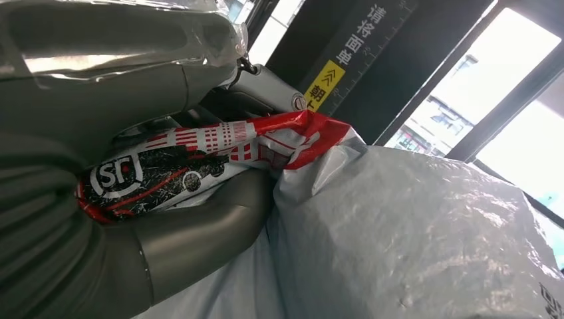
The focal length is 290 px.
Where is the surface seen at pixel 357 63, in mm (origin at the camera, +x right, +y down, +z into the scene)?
(73, -97, 279)

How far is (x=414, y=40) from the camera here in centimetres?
26.1

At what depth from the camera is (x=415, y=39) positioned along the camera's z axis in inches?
10.26

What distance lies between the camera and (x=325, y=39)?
28.6 cm

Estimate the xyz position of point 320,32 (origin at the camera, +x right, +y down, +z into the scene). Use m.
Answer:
(0.037, -0.131, 0.287)

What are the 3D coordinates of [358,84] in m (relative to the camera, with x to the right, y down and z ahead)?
(0.075, -0.077, 0.282)

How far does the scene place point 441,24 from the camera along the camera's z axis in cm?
25.2

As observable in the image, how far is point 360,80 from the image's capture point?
0.281 m

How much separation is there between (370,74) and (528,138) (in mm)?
2270

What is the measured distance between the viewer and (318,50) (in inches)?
11.44

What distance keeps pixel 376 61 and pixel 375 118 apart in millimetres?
54

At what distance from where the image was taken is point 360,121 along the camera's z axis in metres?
0.287

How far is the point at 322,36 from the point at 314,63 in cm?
2.6

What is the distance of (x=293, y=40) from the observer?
0.298 m

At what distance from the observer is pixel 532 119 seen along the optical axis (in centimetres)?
188.5
